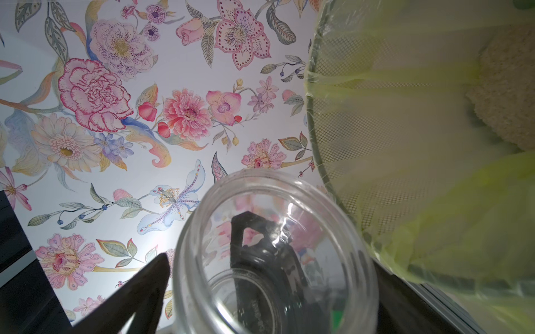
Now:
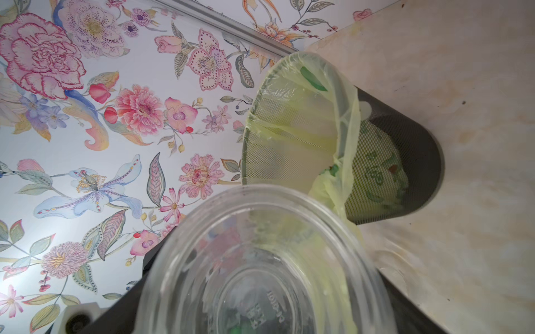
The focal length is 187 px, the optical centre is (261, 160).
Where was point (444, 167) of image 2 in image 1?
out of view
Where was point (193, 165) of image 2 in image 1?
[251, 155]
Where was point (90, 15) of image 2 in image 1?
[114, 36]
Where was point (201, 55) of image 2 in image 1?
[227, 27]
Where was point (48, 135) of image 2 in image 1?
[124, 165]
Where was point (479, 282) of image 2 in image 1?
out of view
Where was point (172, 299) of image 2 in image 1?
moved
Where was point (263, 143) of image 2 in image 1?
[335, 109]
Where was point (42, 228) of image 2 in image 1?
[147, 242]
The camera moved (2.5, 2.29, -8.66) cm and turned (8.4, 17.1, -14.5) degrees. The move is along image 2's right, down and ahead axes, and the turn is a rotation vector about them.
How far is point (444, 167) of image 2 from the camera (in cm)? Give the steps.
Match in image 1: out of view, so can't triangulate
Estimated depth ≈ 30.0 cm
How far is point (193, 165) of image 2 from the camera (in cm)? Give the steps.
Match in image 1: (251, 155)
Lens distortion: small
With the camera's turn undone = (251, 155) rotated by (-8.4, -17.1, 14.5) degrees = (191, 173)
Disparity in y = 173 - 165 = 8 px, too small to triangulate
Estimated depth ≈ 63.5 cm
